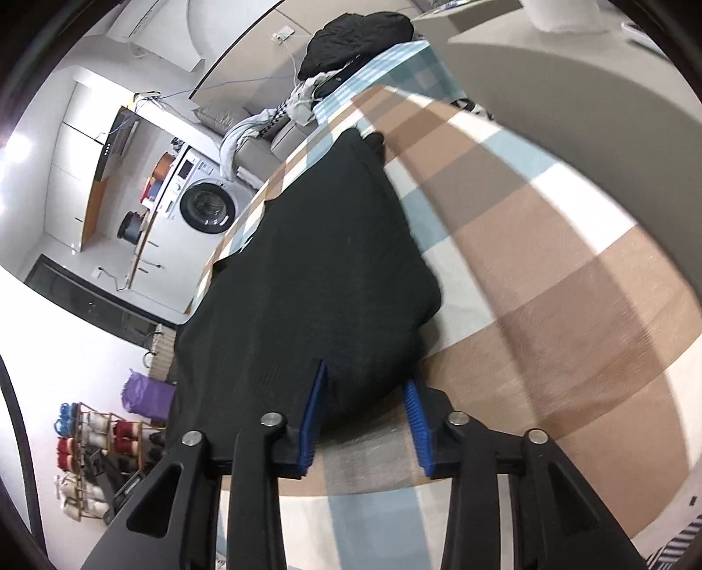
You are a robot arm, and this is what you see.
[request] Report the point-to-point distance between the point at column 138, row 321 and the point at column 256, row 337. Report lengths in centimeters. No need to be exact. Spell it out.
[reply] three hundred ten centimetres
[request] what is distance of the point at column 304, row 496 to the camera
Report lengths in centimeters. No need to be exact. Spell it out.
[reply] sixteen centimetres
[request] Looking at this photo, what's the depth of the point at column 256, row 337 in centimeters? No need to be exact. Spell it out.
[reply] twenty-five centimetres
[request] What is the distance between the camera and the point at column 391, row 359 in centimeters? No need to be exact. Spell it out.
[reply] thirteen centimetres
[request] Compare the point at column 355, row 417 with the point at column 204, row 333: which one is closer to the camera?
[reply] the point at column 355, row 417
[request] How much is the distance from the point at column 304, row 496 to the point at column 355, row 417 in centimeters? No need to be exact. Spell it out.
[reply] eight centimetres
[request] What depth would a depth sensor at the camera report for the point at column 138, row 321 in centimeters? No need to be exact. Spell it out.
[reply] two hundred twenty-two centimetres
